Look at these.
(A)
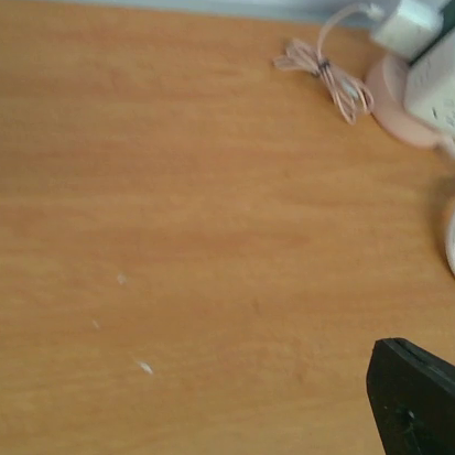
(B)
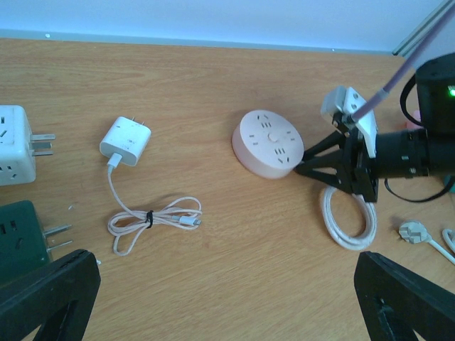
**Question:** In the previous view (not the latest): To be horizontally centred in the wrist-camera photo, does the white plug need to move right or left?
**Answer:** Left

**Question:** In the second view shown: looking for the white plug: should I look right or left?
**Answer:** Left

